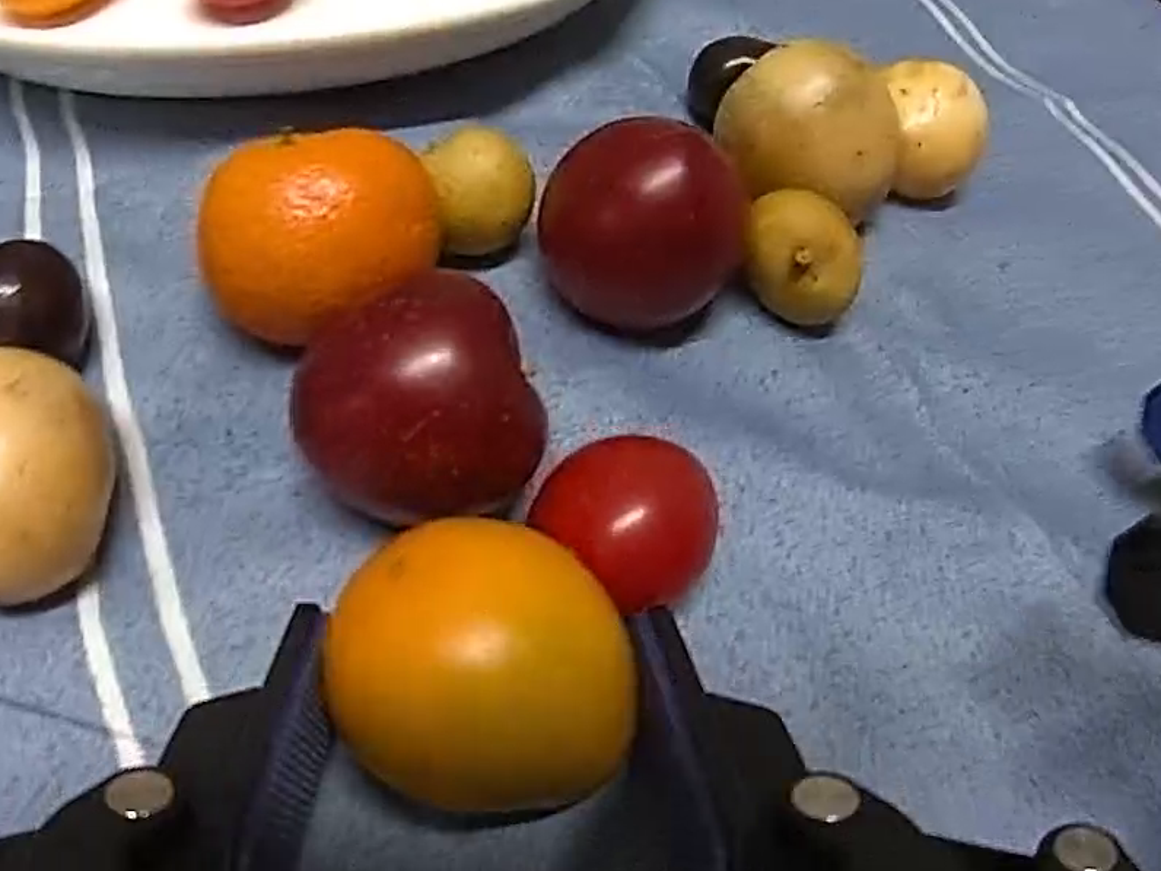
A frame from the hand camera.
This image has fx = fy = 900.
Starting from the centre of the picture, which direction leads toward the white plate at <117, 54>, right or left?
left
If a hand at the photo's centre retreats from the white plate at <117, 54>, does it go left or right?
right
